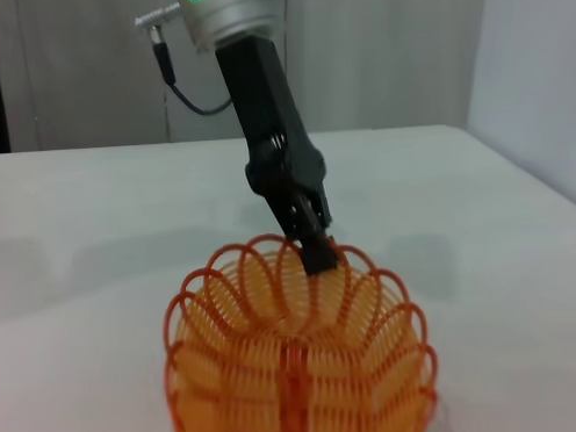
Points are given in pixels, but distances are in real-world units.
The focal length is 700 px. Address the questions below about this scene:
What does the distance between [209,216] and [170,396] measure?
25.3 centimetres

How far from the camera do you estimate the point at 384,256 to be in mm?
585

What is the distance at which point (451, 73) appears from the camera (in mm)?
985

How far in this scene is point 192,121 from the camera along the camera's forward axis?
173.0 centimetres

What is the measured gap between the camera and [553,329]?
1.641ft

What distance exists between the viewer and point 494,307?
52.3 cm

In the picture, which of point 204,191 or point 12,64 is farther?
point 12,64

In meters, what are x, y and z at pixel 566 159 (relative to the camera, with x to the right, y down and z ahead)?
(0.280, -0.057, 0.706)

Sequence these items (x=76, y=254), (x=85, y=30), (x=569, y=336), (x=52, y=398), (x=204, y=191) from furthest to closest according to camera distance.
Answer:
1. (x=85, y=30)
2. (x=204, y=191)
3. (x=76, y=254)
4. (x=569, y=336)
5. (x=52, y=398)

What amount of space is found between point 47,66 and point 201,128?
0.374 metres

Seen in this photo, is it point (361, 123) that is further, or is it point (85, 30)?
point (85, 30)

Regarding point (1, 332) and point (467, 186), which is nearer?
point (1, 332)

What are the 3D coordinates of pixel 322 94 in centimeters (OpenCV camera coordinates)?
(7.4, -26.3, 152.2)

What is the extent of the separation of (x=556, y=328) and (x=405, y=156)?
33.5cm

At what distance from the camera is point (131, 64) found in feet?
5.412

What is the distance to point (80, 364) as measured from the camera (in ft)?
1.467

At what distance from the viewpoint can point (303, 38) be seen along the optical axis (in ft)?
5.225

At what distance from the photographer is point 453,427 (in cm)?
40.7

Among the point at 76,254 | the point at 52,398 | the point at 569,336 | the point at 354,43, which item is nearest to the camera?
the point at 52,398

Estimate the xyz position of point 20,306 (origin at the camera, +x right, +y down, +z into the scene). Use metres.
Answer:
(-0.187, 0.063, 0.502)

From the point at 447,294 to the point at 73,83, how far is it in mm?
1322

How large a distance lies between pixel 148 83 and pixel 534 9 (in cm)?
111.6

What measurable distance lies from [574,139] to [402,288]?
0.937 feet
